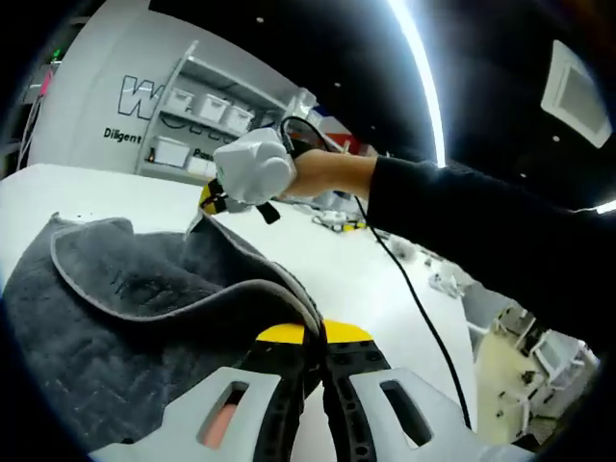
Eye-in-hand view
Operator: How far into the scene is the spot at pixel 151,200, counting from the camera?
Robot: 0.44 metres
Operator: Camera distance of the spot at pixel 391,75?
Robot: 2.07 metres
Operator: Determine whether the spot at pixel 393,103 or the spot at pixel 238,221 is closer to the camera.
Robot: The spot at pixel 238,221
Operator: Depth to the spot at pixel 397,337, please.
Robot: 0.26 metres
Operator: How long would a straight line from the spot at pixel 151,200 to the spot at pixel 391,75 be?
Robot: 3.06 metres
